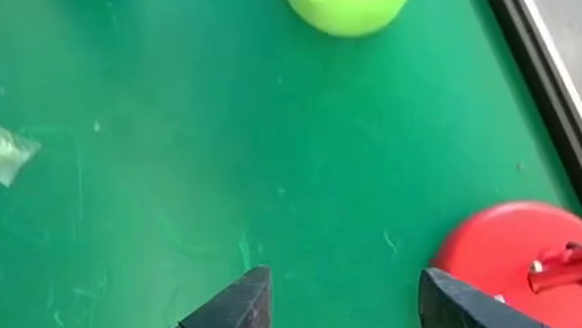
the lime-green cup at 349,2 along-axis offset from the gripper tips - 26.5cm
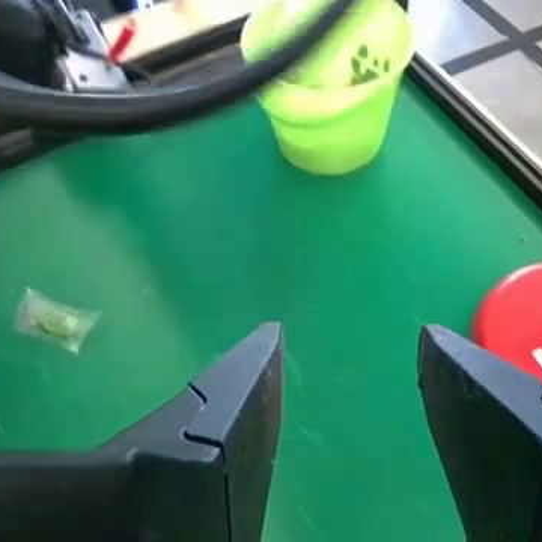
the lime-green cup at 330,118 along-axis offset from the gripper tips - 32.0cm
